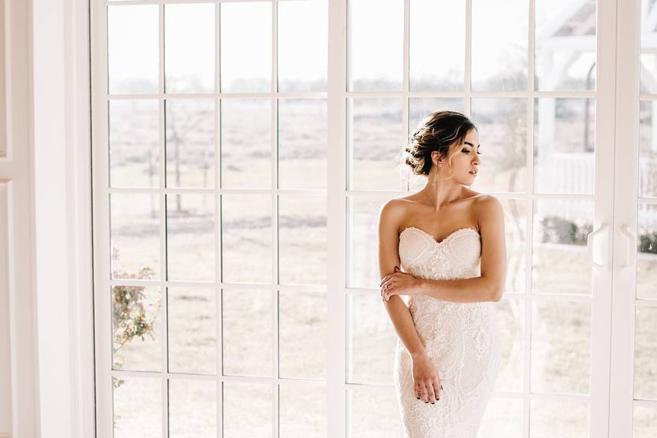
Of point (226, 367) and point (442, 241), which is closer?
point (442, 241)

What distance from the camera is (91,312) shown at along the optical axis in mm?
3401

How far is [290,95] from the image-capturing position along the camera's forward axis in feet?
10.6

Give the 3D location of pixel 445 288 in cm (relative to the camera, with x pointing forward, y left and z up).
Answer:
(255, -38, -23)

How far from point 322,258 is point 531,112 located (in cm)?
104

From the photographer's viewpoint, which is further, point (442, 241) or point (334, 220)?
point (334, 220)

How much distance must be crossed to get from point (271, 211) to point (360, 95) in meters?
0.61

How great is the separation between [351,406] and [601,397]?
1.00 m

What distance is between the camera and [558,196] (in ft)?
10.0

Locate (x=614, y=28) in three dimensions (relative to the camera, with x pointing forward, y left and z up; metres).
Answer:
(2.98, -1.09, 0.73)

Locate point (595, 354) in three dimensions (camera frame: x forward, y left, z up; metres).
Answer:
(3.04, -1.04, -0.53)

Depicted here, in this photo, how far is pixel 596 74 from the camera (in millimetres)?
3008

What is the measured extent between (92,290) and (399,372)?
1.49 meters

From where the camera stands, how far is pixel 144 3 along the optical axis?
10.9 feet

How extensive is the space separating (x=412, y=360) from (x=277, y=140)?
1.17m

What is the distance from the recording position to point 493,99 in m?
3.09

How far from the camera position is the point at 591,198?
303cm

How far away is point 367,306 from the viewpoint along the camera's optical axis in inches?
127

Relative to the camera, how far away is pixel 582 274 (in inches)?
121

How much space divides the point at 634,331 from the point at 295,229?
140cm

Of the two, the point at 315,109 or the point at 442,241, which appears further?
the point at 315,109
